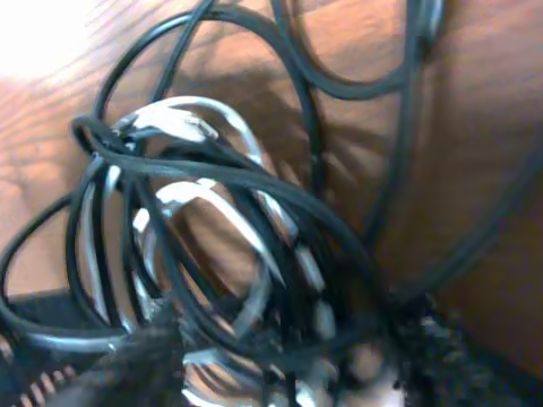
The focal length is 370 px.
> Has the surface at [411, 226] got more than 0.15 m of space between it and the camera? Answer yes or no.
no
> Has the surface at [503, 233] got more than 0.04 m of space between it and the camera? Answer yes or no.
yes
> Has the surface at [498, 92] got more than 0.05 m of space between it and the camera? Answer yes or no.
yes
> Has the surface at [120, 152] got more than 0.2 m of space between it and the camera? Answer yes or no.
no
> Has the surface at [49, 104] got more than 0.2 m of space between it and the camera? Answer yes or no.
yes
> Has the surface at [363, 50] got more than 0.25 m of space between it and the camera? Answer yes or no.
no
